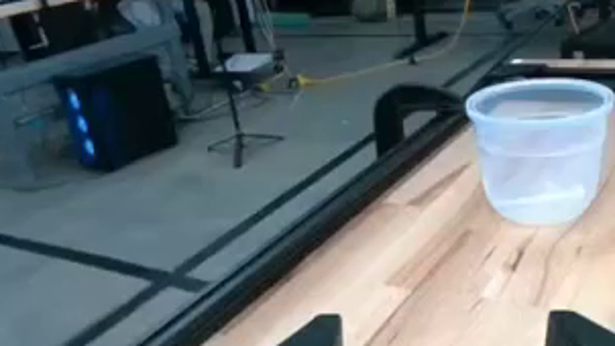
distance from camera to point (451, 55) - 4.10 m
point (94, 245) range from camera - 2.55 m
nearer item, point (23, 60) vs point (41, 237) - point (41, 237)
